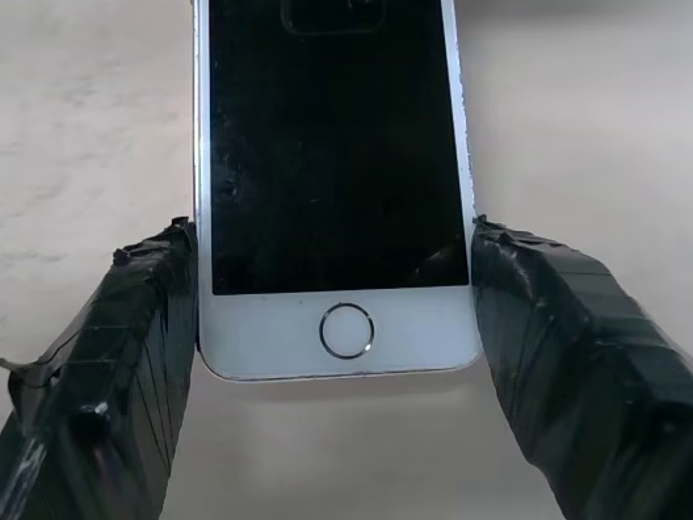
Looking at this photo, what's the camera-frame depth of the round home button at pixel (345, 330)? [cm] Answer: approximately 9.7 centimeters
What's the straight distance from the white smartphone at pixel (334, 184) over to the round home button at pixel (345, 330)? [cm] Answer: approximately 2.8 centimeters
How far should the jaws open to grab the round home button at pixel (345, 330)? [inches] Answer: approximately 0.4 inches
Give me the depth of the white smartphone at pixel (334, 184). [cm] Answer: approximately 10.2 centimeters
